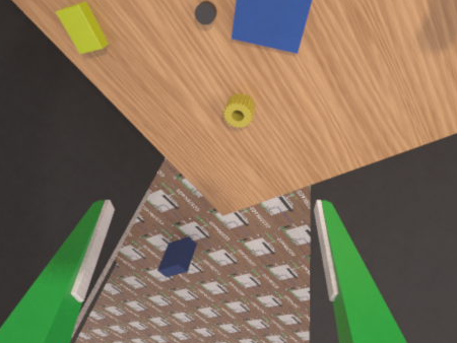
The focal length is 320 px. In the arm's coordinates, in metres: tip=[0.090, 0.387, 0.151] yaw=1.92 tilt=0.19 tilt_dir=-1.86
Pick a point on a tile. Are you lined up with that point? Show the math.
Tile: at (272, 6)
Spot straight below the gripper: (276, 6)
Gap right in the image ≈ -0.003 m
Gap up in the image ≈ 0.000 m
Image right, in the arm's axes = (cos(yaw), sin(yaw)) = (cos(1.92), sin(1.92)) = (-0.342, 0.940)
Image up, in the arm's axes = (-sin(yaw), cos(yaw)) = (-0.940, -0.342)
Move = gap right × image right + gap up × image up = -0.003 × (-0.342, 0.940) + 0.000 × (-0.940, -0.342) = (0.001, -0.003) m
New position = tip + move = (0.090, 0.387) + (0.001, -0.003) = (0.091, 0.384) m
Distance to move = √(0.001² + (-0.003)²) = 0.003 m
Lined up (within 0.02 m)? 0.003 < 0.02, so yes
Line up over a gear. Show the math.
Gear: at (239, 105)
Spot straight below the gripper: (276, 6)
Gap right in the image ≈ -0.031 m
Gap up in the image ≈ -0.092 m
Image right, in the arm's axes = (cos(yaw), sin(yaw)) = (cos(1.92), sin(1.92)) = (-0.342, 0.940)
Image up, in the arm's axes = (-sin(yaw), cos(yaw)) = (-0.940, -0.342)
Move = gap right × image right + gap up × image up = -0.031 × (-0.342, 0.940) + (-0.092) × (-0.940, -0.342) = (0.097, 0.002) m
New position = tip + move = (0.090, 0.387) + (0.097, 0.002) = (0.187, 0.389) m
Distance to move = √(0.097² + 0.002²) = 0.097 m
Lined up to begin with (within 0.02 m)? 0.097 ≥ 0.02, so no
